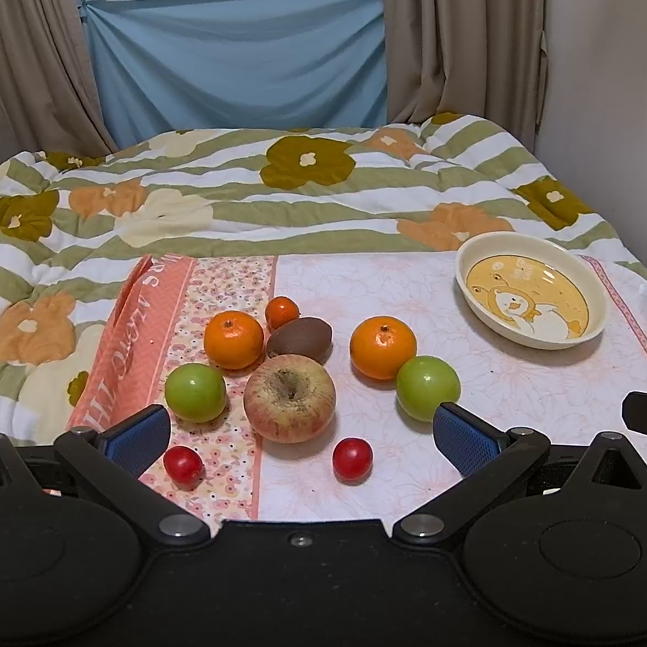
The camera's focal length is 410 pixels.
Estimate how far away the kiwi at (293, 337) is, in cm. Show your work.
Physical size ≈ 5.7 cm
Opposite edges: (270, 335), (331, 341)
Size in pixels = √((331 - 270)² + (341 - 335)²) = 61 px
Distance = focal length × physical size / size in pixels = 410 × 5.7 / 61 = 38.3 cm
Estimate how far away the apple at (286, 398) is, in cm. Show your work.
Physical size ≈ 7.0 cm
Opposite edges: (244, 396), (335, 401)
Size in pixels = √((335 - 244)² + (401 - 396)²) = 91 px
Distance = focal length × physical size / size in pixels = 410 × 7.0 / 91 = 31.5 cm
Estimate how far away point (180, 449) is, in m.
0.311
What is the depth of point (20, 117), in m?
1.218
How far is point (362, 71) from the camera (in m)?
1.398
